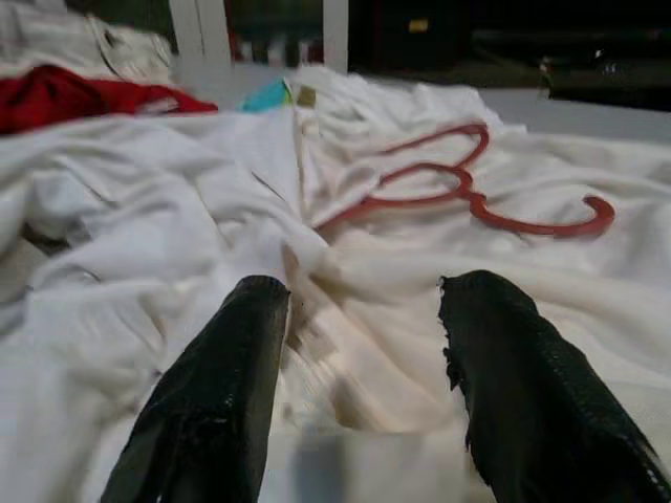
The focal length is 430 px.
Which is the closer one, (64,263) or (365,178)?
(64,263)

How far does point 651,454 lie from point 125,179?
0.790 feet

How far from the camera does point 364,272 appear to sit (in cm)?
21.7

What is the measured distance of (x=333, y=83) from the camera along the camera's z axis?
0.451 meters

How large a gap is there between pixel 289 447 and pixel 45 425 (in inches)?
3.07

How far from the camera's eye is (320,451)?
0.141m

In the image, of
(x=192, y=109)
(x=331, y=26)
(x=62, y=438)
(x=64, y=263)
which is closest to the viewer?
(x=62, y=438)

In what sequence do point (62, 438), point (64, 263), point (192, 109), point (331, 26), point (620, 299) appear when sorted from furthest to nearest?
point (331, 26), point (192, 109), point (64, 263), point (620, 299), point (62, 438)

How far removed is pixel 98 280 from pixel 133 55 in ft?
1.334

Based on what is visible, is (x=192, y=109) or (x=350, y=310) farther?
(x=192, y=109)

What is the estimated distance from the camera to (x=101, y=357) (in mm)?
163

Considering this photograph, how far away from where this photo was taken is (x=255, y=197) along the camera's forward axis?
8.53 inches

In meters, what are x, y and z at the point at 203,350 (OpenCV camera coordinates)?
(-0.022, 0.017, 0.070)

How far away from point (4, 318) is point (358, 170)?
0.722ft

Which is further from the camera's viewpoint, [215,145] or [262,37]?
[262,37]

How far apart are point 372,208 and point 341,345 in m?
0.106

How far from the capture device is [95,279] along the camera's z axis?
0.205 metres

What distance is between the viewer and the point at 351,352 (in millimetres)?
188

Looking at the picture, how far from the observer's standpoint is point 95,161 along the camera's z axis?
0.741ft

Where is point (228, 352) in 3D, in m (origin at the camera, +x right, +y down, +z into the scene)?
(-0.018, 0.017, 0.070)

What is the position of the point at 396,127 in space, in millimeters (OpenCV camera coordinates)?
(62, -124, 431)

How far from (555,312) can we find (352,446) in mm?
95

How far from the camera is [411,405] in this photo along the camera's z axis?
15.2 centimetres
